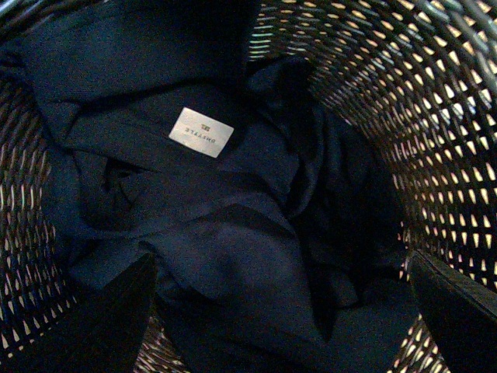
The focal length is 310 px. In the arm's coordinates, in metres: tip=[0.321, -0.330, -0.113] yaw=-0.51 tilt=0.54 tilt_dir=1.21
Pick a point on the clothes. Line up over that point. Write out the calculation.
Clothes: at (232, 234)
Where the gripper would land: (273, 225)
Offset right in the image ≈ -0.027 m
Offset up in the image ≈ -0.006 m
Image right, in the arm's axes = (cos(yaw), sin(yaw)) = (cos(-0.51), sin(-0.51)) = (0.873, -0.488)
Image up, in the arm's axes = (-sin(yaw), cos(yaw)) = (0.488, 0.873)
Move = offset right · image right + offset up · image up = -0.027 · (0.873, -0.488) + (-0.006) · (0.488, 0.873) = (-0.026, 0.008) m
Target = tip + move = (0.321, -0.330) + (-0.026, 0.008) = (0.295, -0.322) m
Length of the move = √((-0.026)² + 0.008²) = 0.027 m
Lined up already (within 0.02 m)? 0.027 ≥ 0.02, so no
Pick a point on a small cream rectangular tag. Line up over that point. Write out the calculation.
Small cream rectangular tag: at (201, 131)
Where the gripper would land: (273, 225)
Offset right in the image ≈ -0.049 m
Offset up in the image ≈ 0.063 m
Image right, in the arm's axes = (cos(yaw), sin(yaw)) = (cos(-0.51), sin(-0.51)) = (0.873, -0.488)
Image up, in the arm's axes = (-sin(yaw), cos(yaw)) = (0.488, 0.873)
Move = offset right · image right + offset up · image up = -0.049 · (0.873, -0.488) + 0.063 · (0.488, 0.873) = (-0.012, 0.079) m
Target = tip + move = (0.321, -0.330) + (-0.012, 0.079) = (0.309, -0.251) m
Length of the move = √((-0.012)² + 0.079²) = 0.080 m
Lined up already (within 0.02 m)? 0.080 ≥ 0.02, so no
